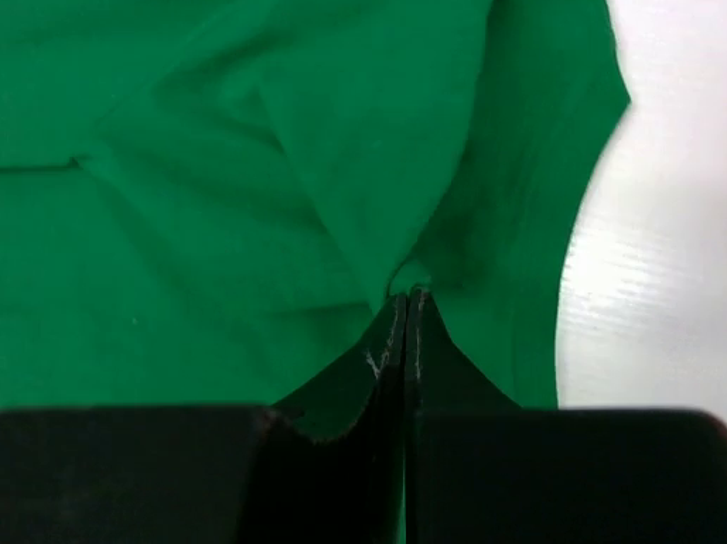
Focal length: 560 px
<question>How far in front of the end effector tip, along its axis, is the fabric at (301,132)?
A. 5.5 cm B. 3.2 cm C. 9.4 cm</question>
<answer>C.</answer>
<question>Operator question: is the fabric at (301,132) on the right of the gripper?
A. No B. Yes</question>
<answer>A.</answer>
